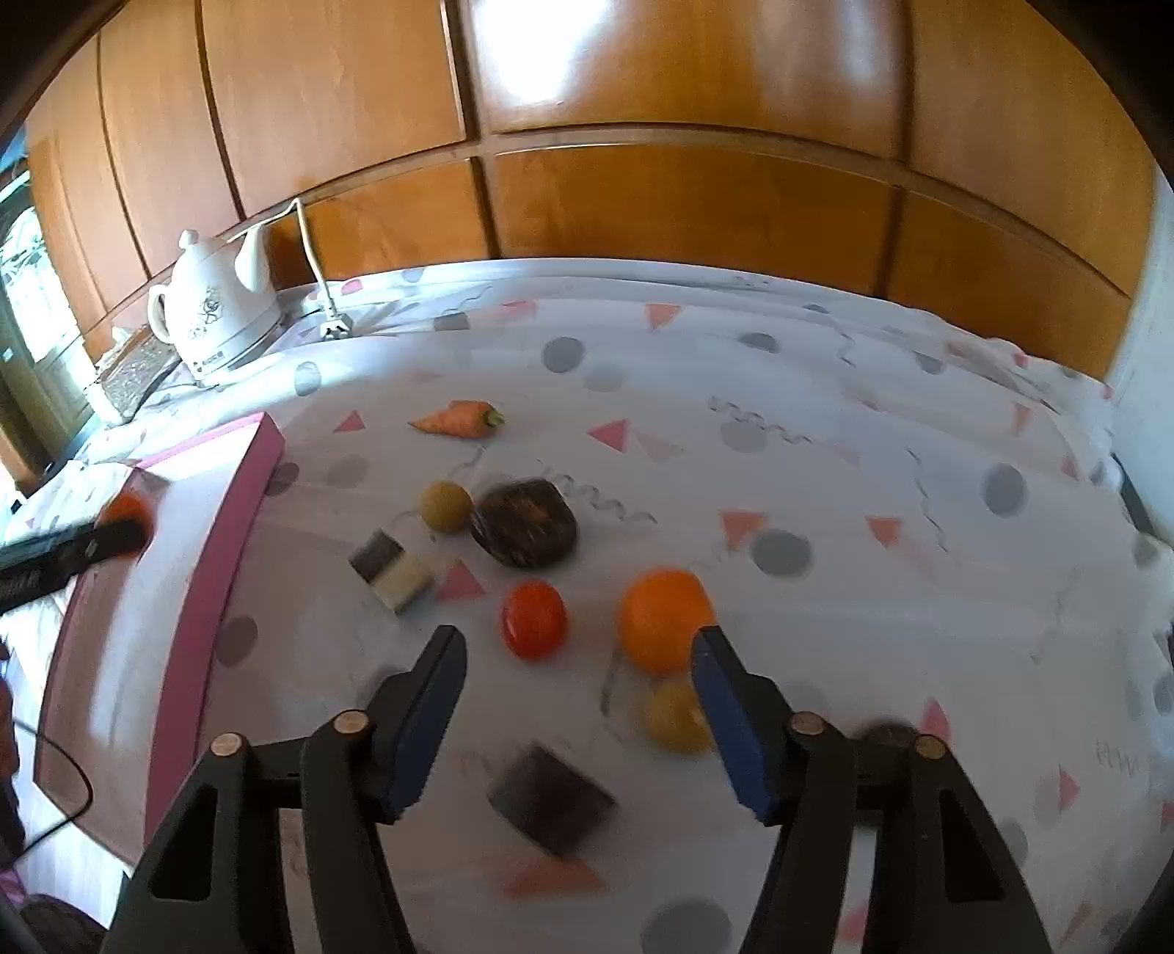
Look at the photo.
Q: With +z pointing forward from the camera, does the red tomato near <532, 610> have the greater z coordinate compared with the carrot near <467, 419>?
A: no
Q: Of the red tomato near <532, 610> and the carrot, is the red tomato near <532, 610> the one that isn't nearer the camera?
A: no
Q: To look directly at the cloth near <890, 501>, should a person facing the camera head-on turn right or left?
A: left
